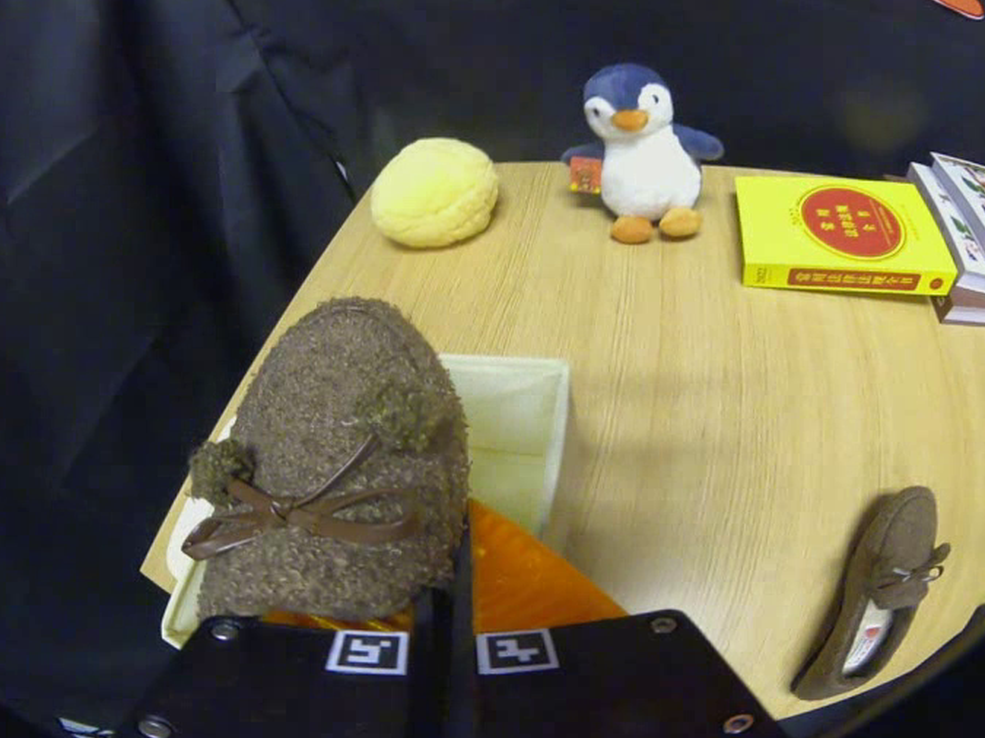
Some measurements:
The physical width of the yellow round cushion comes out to 15.9 cm.
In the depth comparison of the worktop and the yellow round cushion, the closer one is the worktop.
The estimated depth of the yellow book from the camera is 36.7 cm.
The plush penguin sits 46.4 cm from the camera.
